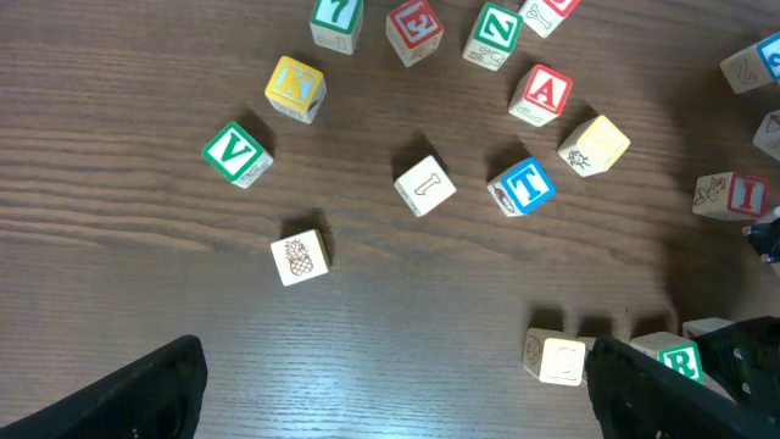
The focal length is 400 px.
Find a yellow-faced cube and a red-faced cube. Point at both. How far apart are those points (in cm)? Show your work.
Yellow-faced cube: pixel (594, 146), depth ≈ 27.9 cm
Red-faced cube: pixel (540, 98), depth ≈ 27.7 cm
Gap across the image ≈ 5.1 cm
Depth gap = 27.9 - 27.7 = 0.2 cm
Distance = √(gap across the image² + depth gap²) = √(5.1² + 0.2²) = 5.1 cm
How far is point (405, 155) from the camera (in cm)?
29.8
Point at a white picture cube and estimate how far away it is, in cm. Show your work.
Position in the image: (423, 184)
Edge pixels: (405, 200), (444, 172)
Span in the image = √((444 - 405)² + (200 - 172)²) = 48 px
Real span ≈ 3.2 cm
Depth = focal length · real span / span in the image = 400 · 3.2 / 48 = 26.7 cm
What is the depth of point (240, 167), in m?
0.258
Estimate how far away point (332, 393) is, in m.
0.287
